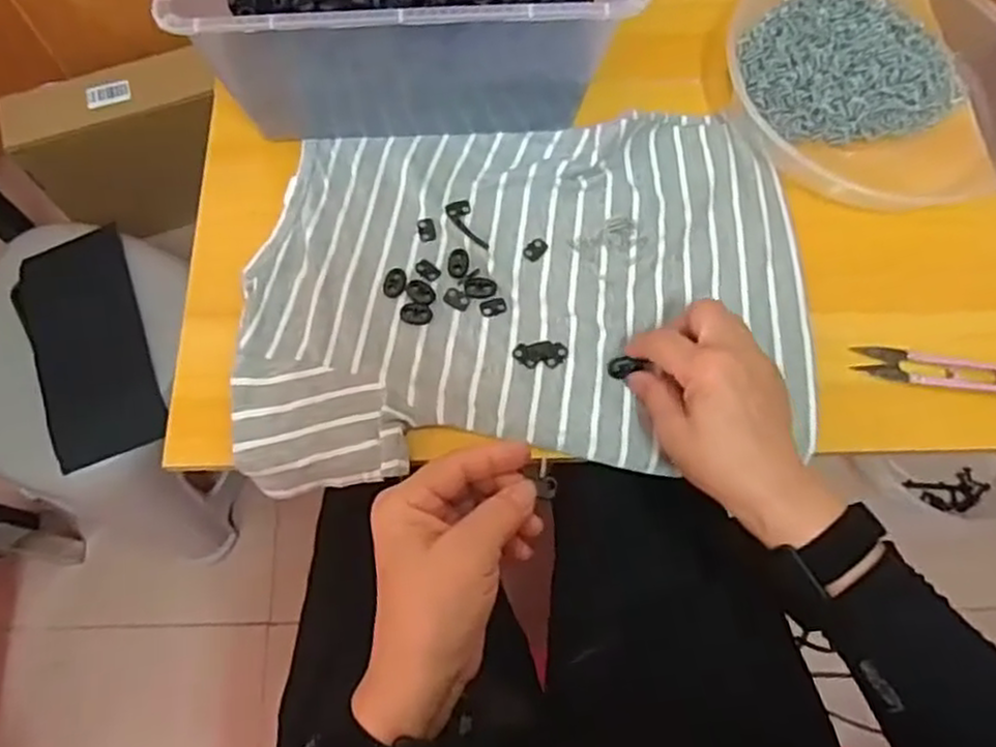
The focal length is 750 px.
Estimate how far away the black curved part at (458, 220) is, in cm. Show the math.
Edges: (463, 199), (487, 250)
Actual span ~ 4.1 cm
Span in the image = sqrt((487 - 463)**2 + (250 - 199)**2) = 56 px
Depth = focal length * actual span / span in the image = 750 * 4.1 / 56 = 54.9 cm
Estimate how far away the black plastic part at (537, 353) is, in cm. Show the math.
Edges: (511, 354), (568, 352)
Actual span ~ 3.8 cm
Span in the image = sqrt((568 - 511)**2 + (354 - 352)**2) = 57 px
Depth = focal length * actual span / span in the image = 750 * 3.8 / 57 = 50.0 cm
